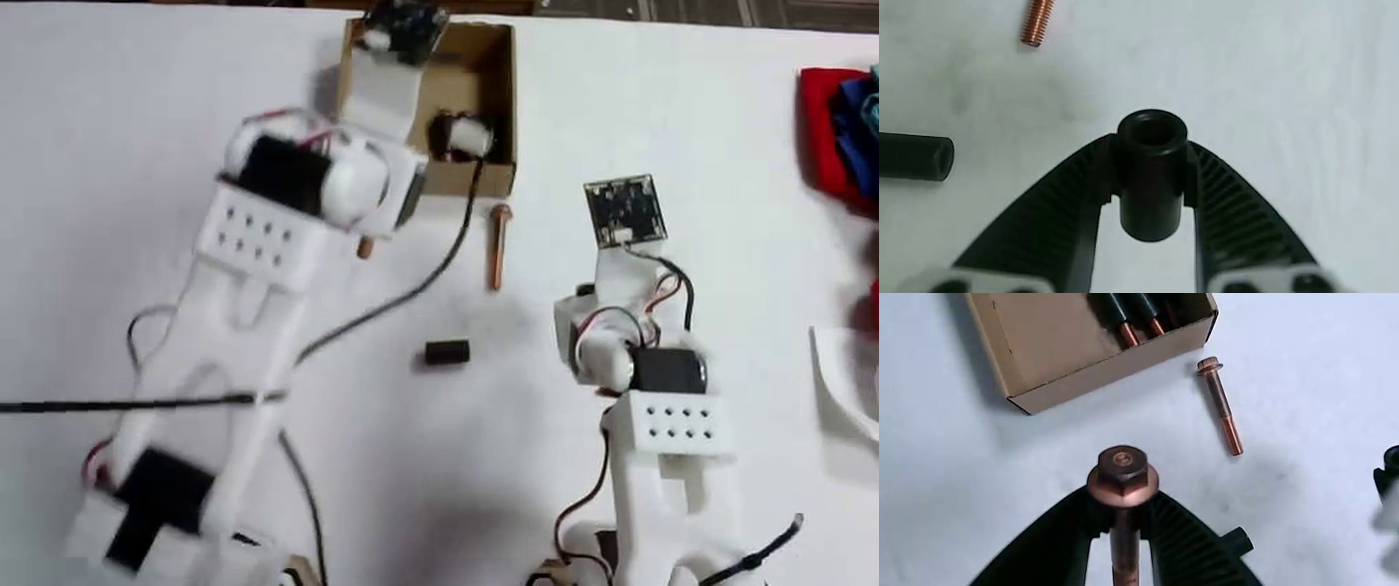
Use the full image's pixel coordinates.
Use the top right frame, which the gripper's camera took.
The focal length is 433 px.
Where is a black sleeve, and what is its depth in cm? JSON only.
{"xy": [900, 156], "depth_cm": 17.3}
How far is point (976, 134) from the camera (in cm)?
19.3
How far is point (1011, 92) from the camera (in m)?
0.198
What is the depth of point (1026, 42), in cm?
19.7
